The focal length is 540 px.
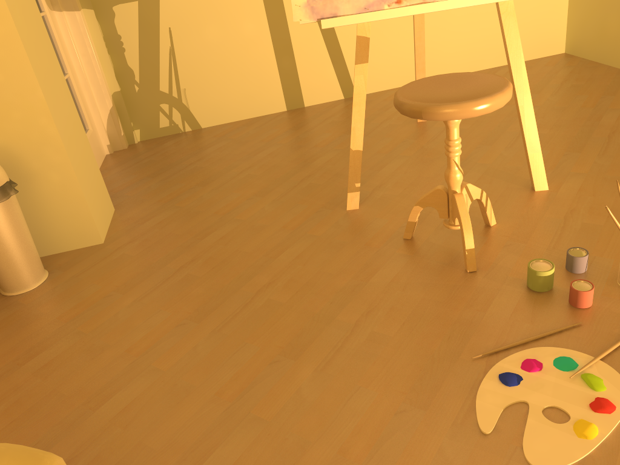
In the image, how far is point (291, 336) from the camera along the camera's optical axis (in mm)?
1583

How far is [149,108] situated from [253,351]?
7.80 feet

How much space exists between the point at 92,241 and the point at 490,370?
5.61 feet

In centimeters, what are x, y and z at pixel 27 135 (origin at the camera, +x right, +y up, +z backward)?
(-108, 37, -206)

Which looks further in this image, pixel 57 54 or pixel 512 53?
pixel 57 54

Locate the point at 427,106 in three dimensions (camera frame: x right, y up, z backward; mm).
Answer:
(330, 352, -1505)

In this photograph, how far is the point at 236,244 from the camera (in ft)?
6.95

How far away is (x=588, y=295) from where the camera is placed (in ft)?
4.81

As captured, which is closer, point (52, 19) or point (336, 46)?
point (52, 19)

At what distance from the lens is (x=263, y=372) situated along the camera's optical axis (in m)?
1.47

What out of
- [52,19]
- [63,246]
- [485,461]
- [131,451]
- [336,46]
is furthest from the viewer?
[336,46]

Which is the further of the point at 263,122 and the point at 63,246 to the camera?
the point at 263,122

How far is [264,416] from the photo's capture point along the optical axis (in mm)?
1336

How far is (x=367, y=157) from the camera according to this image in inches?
106

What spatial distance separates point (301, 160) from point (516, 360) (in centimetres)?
169

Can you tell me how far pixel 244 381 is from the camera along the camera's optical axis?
1456mm

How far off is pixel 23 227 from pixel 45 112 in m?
0.44

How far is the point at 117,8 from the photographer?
3157mm

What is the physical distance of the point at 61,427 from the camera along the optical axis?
1415 millimetres

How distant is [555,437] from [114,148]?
3.05 metres

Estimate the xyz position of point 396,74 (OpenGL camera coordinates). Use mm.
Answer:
(587, 1066, -3627)

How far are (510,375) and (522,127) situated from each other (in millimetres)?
1096

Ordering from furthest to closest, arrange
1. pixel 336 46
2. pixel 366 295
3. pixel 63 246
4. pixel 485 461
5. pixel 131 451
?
pixel 336 46, pixel 63 246, pixel 366 295, pixel 131 451, pixel 485 461
